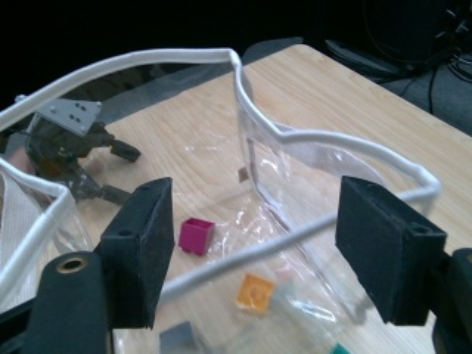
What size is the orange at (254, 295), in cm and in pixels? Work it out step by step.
Real span: about 3.5 cm
Endpoints: (248, 311), (262, 277)
Span in pixels = sqrt((262 - 248)^2 + (311 - 277)^2) = 37 px
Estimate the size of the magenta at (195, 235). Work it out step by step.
Real span: about 4.1 cm
Endpoints: (191, 253), (200, 218)
Span in pixels = sqrt((200 - 191)^2 + (253 - 218)^2) = 36 px
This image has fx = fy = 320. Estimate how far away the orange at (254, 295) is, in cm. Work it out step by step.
Depth = focal length * real span / span in pixels = 320 * 3.5 / 37 = 30.3 cm
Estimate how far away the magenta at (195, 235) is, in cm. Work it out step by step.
Depth = focal length * real span / span in pixels = 320 * 4.1 / 36 = 36.4 cm
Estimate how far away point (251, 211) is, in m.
0.403
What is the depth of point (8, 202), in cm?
22.8
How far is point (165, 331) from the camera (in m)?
0.310
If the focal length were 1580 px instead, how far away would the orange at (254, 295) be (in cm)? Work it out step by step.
Depth = focal length * real span / span in pixels = 1580 * 3.5 / 37 = 149.5 cm
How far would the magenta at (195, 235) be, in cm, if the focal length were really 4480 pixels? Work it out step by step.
Depth = focal length * real span / span in pixels = 4480 * 4.1 / 36 = 510.2 cm
